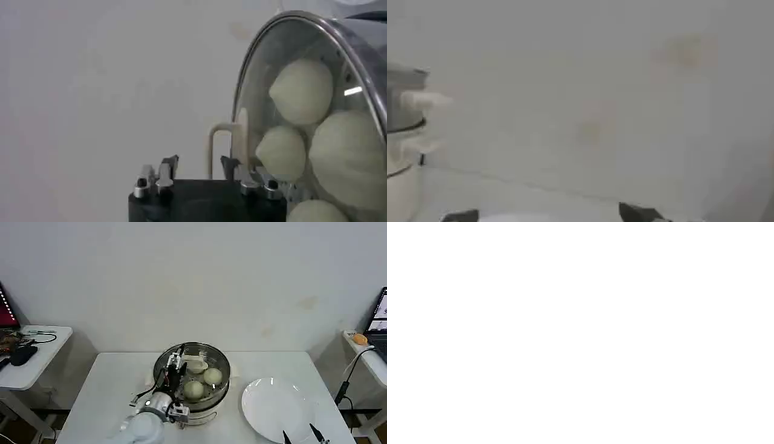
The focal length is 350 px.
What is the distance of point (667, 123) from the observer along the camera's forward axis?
722 millimetres

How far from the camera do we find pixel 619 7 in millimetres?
701

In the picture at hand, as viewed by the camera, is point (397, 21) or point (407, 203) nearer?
point (407, 203)

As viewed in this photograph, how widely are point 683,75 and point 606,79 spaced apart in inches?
5.84

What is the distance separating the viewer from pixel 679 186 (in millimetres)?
734

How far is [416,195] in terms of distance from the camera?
481mm

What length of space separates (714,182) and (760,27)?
305mm

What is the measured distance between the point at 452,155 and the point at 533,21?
0.34 meters

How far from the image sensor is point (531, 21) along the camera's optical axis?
2.325ft

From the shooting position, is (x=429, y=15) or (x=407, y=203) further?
(x=429, y=15)

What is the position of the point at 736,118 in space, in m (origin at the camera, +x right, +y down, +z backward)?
(0.299, 0.017, -0.713)

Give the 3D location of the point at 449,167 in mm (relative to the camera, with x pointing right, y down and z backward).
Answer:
(-300, 128, -749)

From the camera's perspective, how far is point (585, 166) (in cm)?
74.0

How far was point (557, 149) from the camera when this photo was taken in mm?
738

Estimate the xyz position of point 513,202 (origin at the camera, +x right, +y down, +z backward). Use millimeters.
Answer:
(-126, 170, -625)

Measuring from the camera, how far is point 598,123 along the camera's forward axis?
2.390 feet

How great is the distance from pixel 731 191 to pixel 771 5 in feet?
1.17

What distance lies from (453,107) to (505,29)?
8.08 inches

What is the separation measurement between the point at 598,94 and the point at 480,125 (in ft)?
0.86

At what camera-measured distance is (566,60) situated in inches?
28.19

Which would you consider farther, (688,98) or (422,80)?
(688,98)
